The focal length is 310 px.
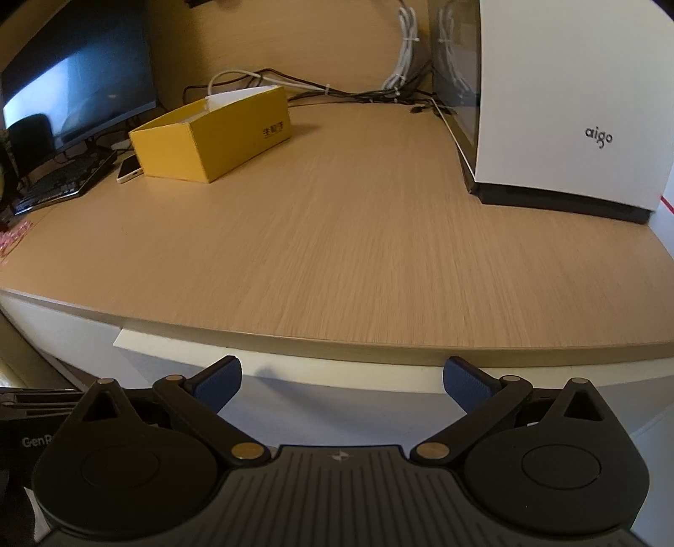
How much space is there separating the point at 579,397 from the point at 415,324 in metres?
0.086

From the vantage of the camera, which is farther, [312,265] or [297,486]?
[312,265]

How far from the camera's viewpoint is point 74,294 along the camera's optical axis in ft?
0.670

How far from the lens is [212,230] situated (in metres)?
0.233

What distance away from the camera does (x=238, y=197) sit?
271 millimetres

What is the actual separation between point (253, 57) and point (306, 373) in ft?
1.920

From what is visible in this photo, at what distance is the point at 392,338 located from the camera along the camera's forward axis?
0.145m

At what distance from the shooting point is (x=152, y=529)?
0.112 ft

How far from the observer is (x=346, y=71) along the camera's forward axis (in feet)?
1.511

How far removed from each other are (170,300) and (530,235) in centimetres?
25.2

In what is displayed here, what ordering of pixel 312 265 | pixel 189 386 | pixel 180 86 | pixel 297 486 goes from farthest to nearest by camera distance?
pixel 180 86 > pixel 312 265 > pixel 189 386 > pixel 297 486

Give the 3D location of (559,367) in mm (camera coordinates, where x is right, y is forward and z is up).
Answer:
(120, 138, -38)

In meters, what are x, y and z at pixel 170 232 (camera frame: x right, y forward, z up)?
(-0.147, 0.245, 0.057)

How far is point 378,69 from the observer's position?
0.445m

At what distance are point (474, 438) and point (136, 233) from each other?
0.314 metres

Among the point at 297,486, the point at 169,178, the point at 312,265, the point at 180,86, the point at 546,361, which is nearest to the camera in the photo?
the point at 297,486

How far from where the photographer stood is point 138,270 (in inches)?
8.40

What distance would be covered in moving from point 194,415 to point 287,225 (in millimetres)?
174

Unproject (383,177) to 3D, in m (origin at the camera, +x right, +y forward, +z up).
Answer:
(0.041, 0.269, 0.109)

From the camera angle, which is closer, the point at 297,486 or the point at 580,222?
the point at 297,486

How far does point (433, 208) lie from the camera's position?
0.225 meters

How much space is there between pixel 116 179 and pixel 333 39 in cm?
45.6

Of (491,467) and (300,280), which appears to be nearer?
(491,467)
